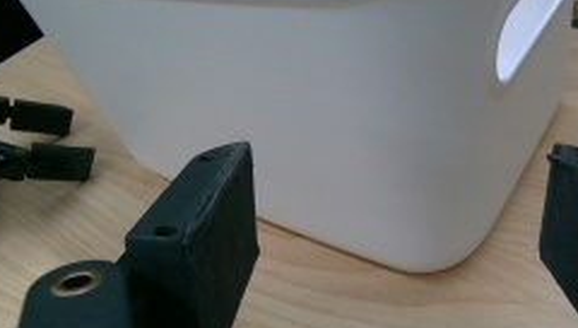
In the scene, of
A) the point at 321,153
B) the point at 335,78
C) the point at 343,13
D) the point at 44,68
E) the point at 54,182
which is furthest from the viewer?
the point at 44,68

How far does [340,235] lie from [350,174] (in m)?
0.05

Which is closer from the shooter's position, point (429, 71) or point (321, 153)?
point (429, 71)

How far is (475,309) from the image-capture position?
8.71 inches

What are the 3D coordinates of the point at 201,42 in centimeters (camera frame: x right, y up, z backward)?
(-3.1, 4.4, -19.5)

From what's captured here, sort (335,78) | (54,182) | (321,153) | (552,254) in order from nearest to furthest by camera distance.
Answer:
(552,254), (335,78), (321,153), (54,182)

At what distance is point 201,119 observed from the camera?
0.24 metres

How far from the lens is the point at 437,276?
0.24 m

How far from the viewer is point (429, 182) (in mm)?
189

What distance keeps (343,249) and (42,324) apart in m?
0.20

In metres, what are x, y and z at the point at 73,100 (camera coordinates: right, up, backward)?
(-0.186, 0.056, -0.485)

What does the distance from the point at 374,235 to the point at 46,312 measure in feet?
0.57

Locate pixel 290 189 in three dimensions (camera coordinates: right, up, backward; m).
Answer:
(0.001, -0.011, -0.238)

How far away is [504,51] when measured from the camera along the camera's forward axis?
12.19 inches

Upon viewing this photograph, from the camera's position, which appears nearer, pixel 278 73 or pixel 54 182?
pixel 278 73

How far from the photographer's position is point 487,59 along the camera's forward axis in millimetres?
169

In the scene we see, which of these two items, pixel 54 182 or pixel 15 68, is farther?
pixel 15 68

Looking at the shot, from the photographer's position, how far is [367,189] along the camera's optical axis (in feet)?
0.67

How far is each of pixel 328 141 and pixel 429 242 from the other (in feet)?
0.21

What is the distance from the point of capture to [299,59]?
16.9 centimetres

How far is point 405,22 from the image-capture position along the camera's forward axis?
0.475 feet

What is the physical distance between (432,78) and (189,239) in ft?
0.36

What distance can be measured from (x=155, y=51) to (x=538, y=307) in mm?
192
